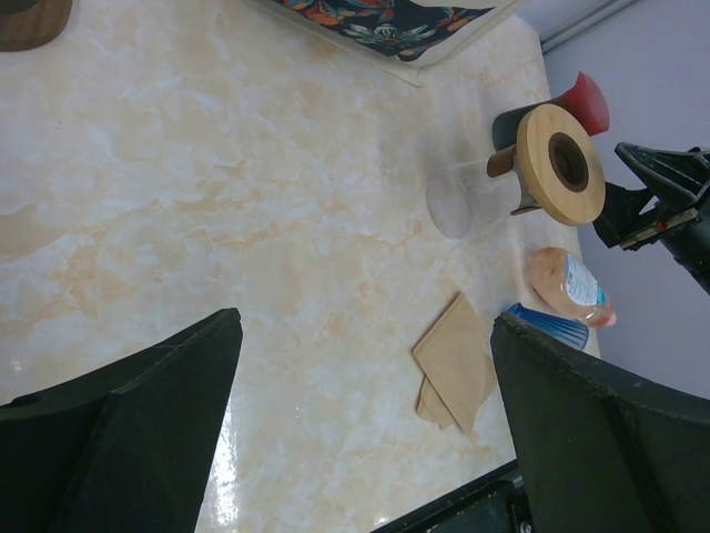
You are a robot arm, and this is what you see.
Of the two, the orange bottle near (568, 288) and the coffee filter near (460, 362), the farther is the orange bottle.
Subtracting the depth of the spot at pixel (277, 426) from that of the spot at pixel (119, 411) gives -249mm.
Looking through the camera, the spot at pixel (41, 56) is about 270mm away.
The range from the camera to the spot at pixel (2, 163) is 247mm.
